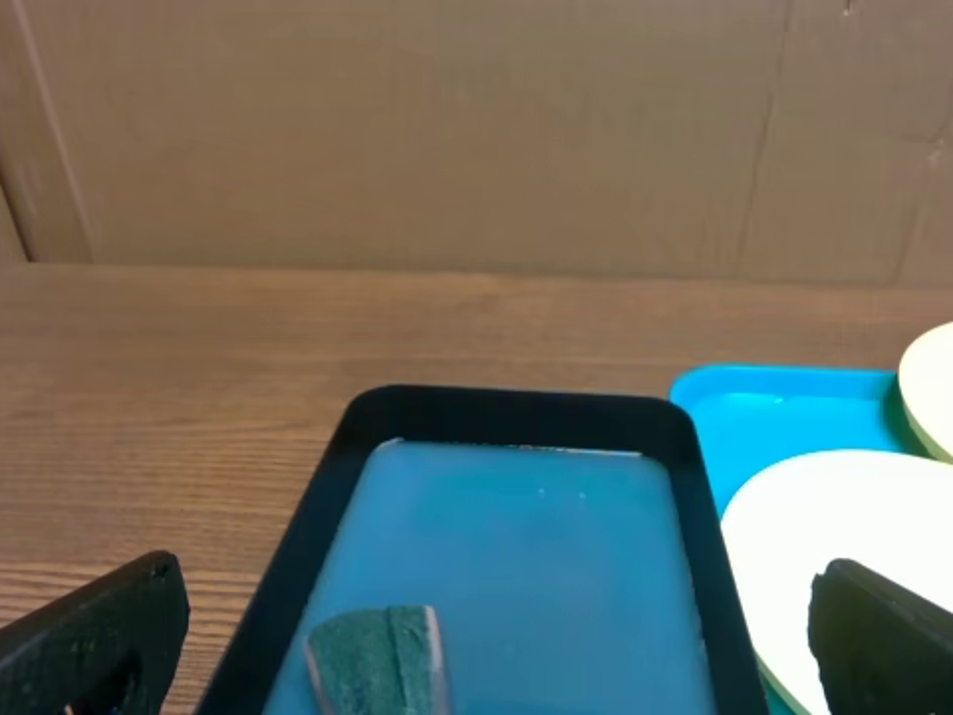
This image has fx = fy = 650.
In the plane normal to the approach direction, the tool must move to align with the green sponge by 45 mm to the left and 128 mm down.
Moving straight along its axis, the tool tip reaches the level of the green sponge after 91 mm.
